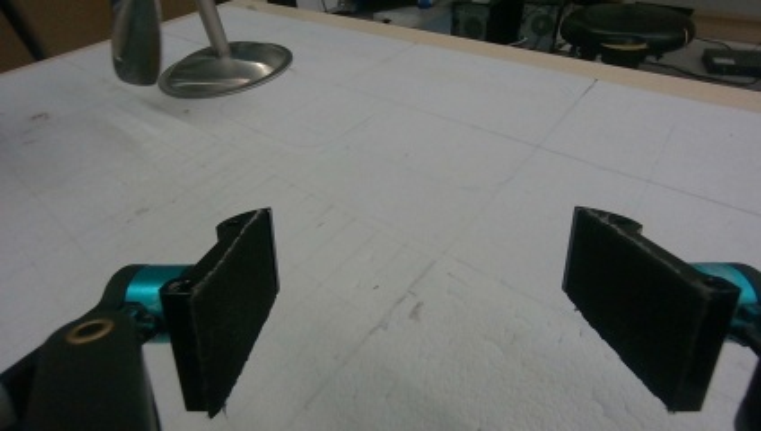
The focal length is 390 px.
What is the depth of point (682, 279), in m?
0.07
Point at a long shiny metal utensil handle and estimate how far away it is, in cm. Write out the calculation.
Position in the image: (135, 31)
Opposite edges: (112, 43), (160, 43)
Apparent size = 160 - 112 = 48 px
True size: about 3.8 cm
Depth = focal length * true size / apparent size = 390 * 3.8 / 48 = 30.9 cm
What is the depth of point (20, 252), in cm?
24.2
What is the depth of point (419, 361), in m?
0.17
